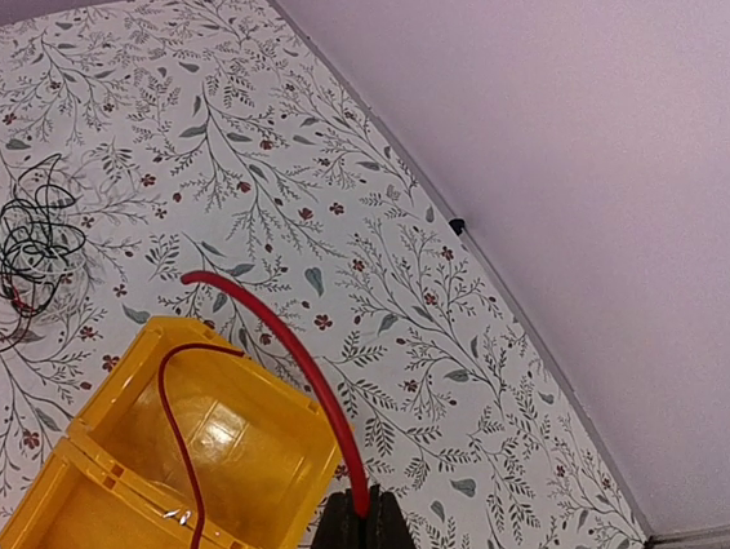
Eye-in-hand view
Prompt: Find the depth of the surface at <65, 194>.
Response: approx. 366 mm

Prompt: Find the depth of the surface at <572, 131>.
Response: approx. 427 mm

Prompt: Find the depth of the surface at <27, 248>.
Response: approx. 326 mm

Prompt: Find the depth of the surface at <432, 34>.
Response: approx. 510 mm

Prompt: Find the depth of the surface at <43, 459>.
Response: approx. 257 mm

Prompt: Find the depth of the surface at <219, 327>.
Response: approx. 375 mm

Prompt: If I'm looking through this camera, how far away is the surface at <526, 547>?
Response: approx. 384 mm

